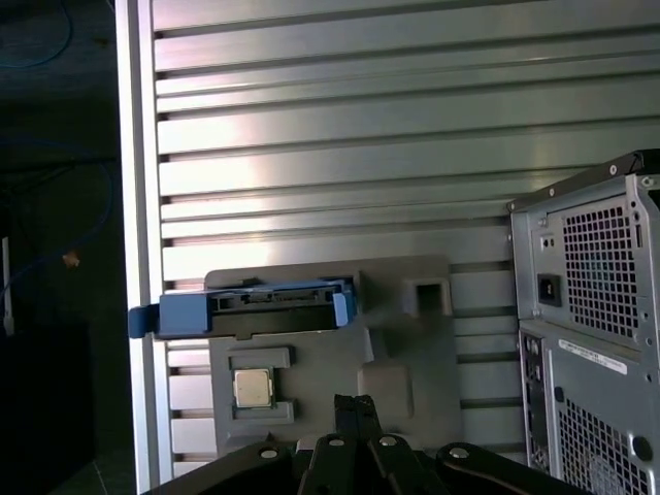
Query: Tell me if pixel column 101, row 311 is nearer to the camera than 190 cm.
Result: Yes
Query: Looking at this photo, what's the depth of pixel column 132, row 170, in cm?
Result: The camera is 37.9 cm from pixel column 132, row 170.
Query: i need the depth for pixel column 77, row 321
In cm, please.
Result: It's 120.4 cm away.
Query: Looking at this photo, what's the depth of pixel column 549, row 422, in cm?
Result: Estimated at 29.3 cm.
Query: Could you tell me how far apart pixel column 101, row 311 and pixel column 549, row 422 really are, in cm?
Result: It's about 123.3 cm.
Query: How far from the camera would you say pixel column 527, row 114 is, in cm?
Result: Roughly 35.7 cm.
